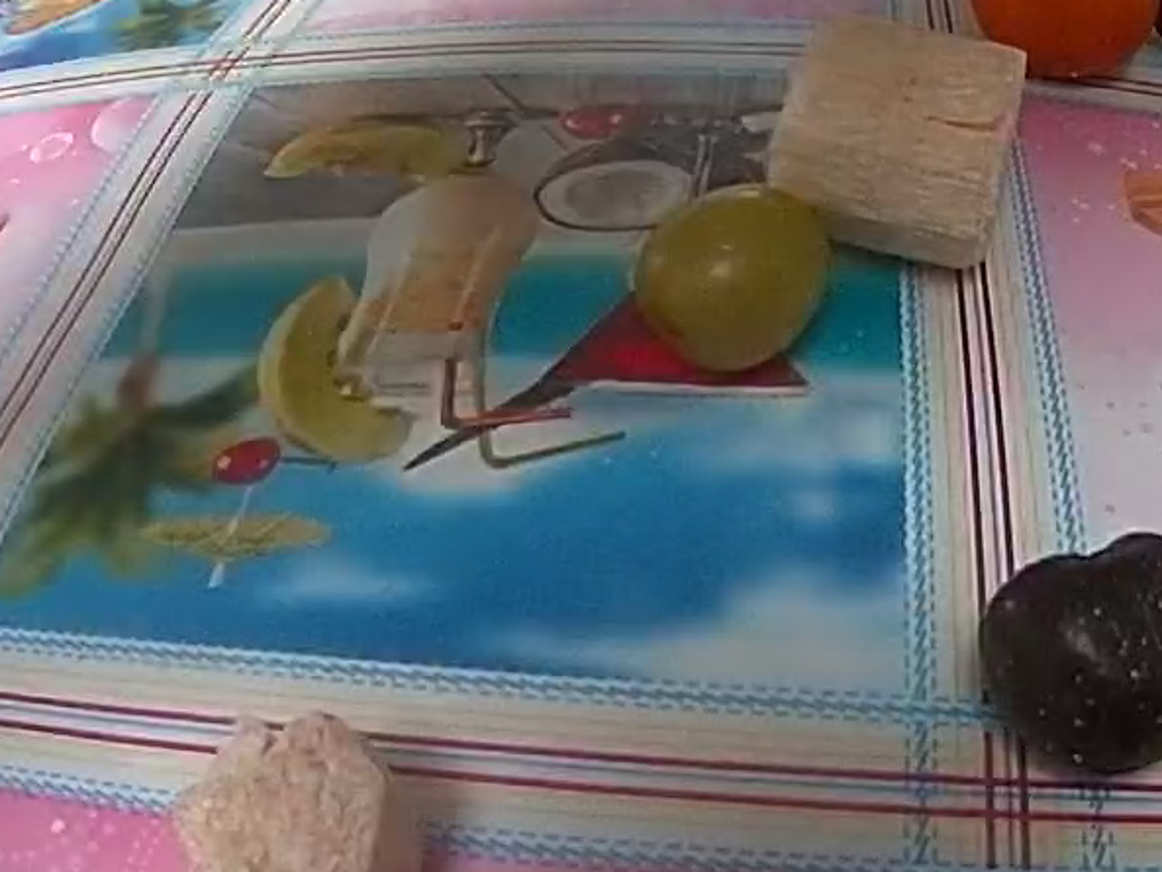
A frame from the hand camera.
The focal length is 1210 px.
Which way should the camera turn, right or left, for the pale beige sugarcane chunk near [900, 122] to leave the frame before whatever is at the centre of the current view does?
left
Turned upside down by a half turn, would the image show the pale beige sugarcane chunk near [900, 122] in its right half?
no
